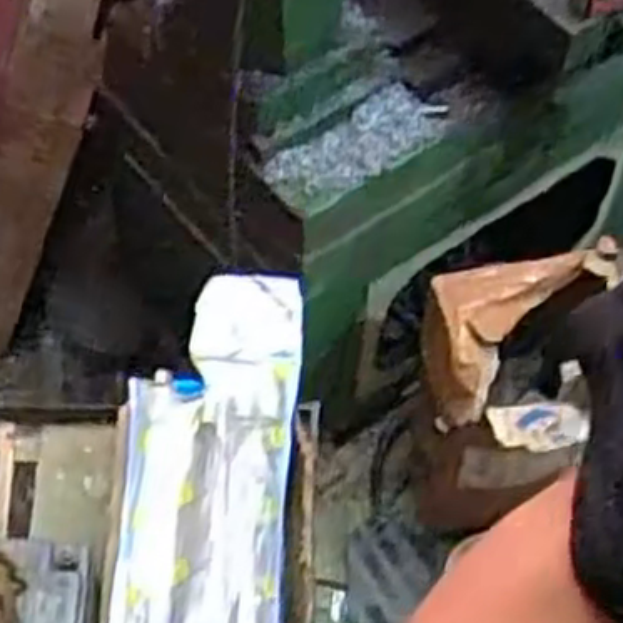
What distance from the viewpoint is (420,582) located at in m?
1.56

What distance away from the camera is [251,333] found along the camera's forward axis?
83.3 centimetres

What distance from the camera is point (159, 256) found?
5.066 ft

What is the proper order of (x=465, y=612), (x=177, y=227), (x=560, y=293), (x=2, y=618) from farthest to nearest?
(x=177, y=227) → (x=560, y=293) → (x=2, y=618) → (x=465, y=612)

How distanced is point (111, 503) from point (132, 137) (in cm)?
70.6

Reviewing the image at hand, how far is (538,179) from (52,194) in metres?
0.61

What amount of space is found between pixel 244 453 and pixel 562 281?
2.043 feet

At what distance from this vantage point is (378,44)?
4.167 feet

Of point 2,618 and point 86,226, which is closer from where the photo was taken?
point 2,618

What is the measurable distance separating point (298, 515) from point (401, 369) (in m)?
0.90

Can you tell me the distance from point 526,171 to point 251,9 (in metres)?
0.39

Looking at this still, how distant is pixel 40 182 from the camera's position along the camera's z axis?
4.911 ft

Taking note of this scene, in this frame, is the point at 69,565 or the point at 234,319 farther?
the point at 234,319

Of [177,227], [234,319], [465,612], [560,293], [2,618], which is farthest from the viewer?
[177,227]

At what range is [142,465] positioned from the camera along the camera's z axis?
77.7 cm

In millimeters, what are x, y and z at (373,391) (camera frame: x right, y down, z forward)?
(88, 116, 1681)

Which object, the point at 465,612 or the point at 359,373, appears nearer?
the point at 465,612

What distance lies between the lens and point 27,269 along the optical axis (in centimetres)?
158.4

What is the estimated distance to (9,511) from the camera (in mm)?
836

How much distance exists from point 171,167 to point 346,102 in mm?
280

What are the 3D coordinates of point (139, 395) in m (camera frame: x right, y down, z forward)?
(-0.120, 0.058, 0.810)

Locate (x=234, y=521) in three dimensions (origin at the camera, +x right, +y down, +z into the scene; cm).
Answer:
(-5.1, 14.0, 76.7)

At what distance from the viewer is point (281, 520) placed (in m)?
0.75
